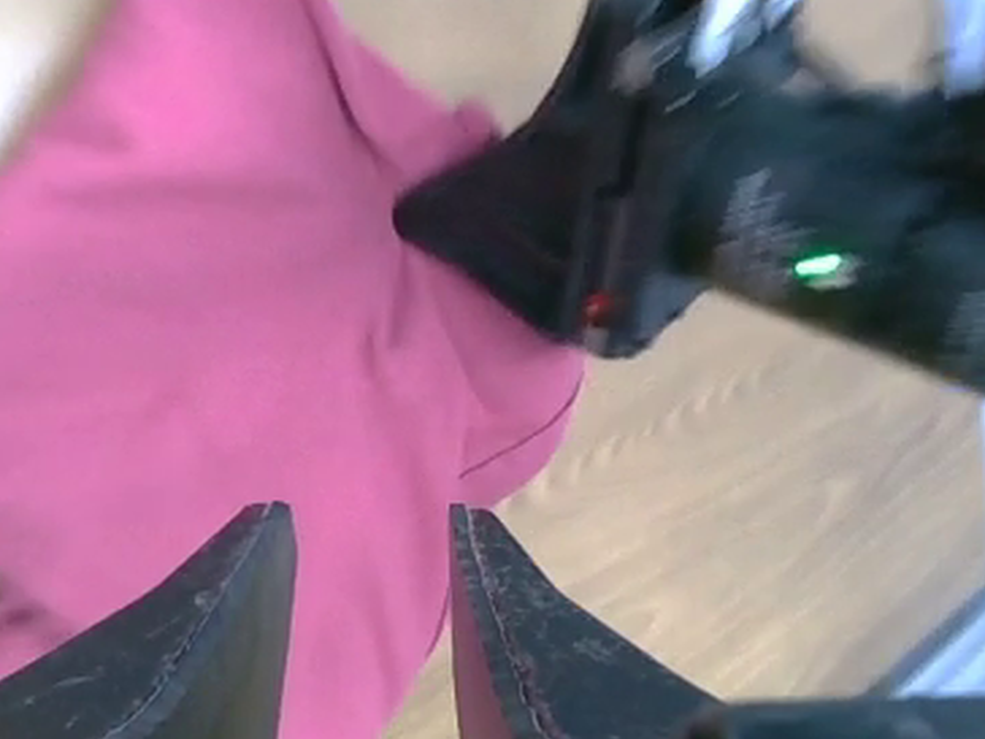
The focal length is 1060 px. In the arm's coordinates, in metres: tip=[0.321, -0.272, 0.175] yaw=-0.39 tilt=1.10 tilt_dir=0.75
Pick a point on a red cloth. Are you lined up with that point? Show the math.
Red cloth: at (171, 323)
Spot straight below the gripper: (3, 499)
Offset right in the image: about 0.046 m
Offset up in the image: about 0.048 m
Image right, in the arm's axes = (cos(yaw), sin(yaw)) = (cos(-0.39), sin(-0.39)) = (0.925, -0.380)
Image up, in the arm's axes = (-sin(yaw), cos(yaw)) = (0.380, 0.925)
Move = offset right * image right + offset up * image up = 0.046 * (0.925, -0.380) + 0.048 * (0.380, 0.925) = (0.061, 0.027) m
New position = tip + move = (0.321, -0.272) + (0.061, 0.027) = (0.382, -0.245) m
Distance to move = sqrt(0.061^2 + 0.027^2) = 0.067 m
Lined up (within 0.02 m)? 0.067 >= 0.02, so no
